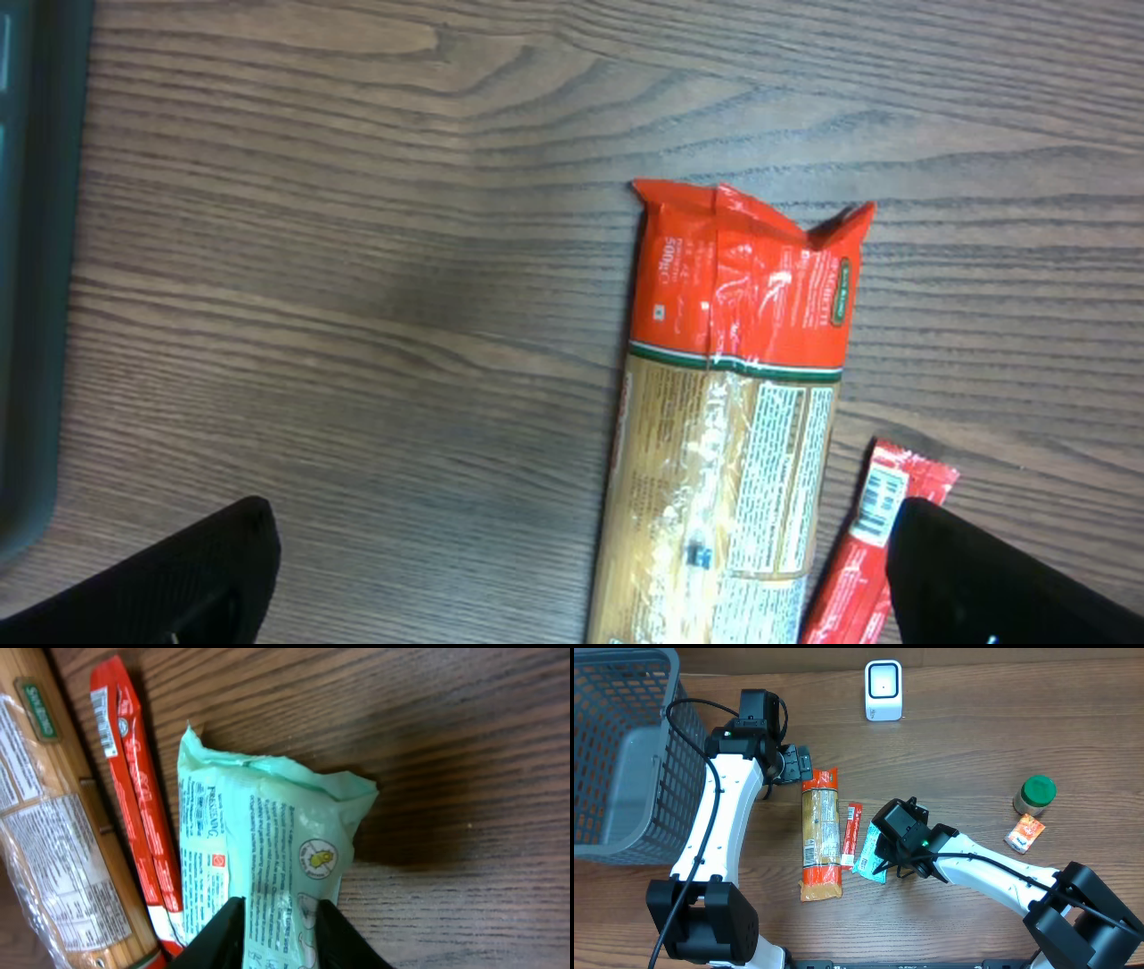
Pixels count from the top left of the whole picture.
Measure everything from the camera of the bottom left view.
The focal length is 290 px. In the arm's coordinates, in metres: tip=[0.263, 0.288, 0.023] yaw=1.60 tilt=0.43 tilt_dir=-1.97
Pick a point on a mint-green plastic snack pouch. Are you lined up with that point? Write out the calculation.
Mint-green plastic snack pouch: pixel (266, 808)
Where the gripper would land: (282, 913)
Offset right in the image ≈ -0.007 m
Offset up in the image ≈ 0.034 m
Image right, in the arm's axes = (cos(yaw), sin(yaw)) = (cos(1.60), sin(1.60)) = (-0.029, 1.000)
Image up, in the arm's axes = (-sin(yaw), cos(yaw)) = (-1.000, -0.029)
Move = offset right · image right + offset up · image up = -0.007 · (-0.029, 1.000) + 0.034 · (-1.000, -0.029) = (-0.034, -0.008) m
New position = tip + move = (0.263, 0.288) + (-0.034, -0.008) = (0.229, 0.280) m
Length of the move = √((-0.034)² + (-0.008)²) = 0.035 m
Lined up (within 0.02 m)? 0.035 ≥ 0.02, so no
